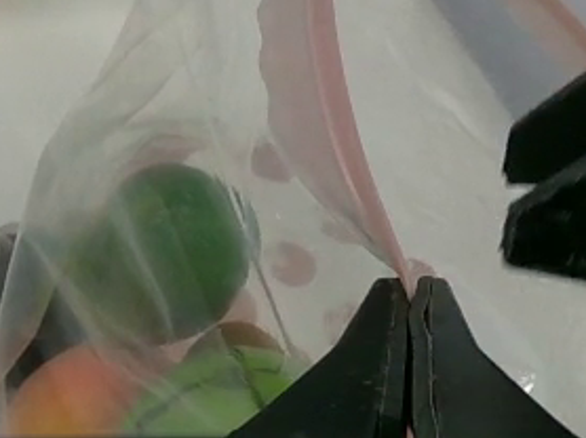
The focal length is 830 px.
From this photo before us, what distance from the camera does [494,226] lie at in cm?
63.6

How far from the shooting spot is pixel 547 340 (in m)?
0.596

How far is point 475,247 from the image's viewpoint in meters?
0.612

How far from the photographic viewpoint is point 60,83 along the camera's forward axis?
48.4 centimetres

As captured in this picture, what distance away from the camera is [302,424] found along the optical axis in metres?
0.085

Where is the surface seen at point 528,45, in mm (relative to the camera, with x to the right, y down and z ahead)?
(217, -161, 735)

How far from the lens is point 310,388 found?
96mm

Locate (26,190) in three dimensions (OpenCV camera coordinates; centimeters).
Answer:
(-13.4, -1.5, 44.0)

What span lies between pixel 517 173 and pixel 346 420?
97mm

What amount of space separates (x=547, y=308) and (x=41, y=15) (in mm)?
407

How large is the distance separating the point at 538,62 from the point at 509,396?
69.2cm

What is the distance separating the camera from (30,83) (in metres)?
0.474

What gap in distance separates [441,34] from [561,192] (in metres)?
0.663

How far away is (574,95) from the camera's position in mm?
157

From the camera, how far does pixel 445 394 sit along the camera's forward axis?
9.3 cm

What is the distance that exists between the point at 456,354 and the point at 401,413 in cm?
1.8

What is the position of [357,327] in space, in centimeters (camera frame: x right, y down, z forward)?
(0.9, 1.6, 11.9)
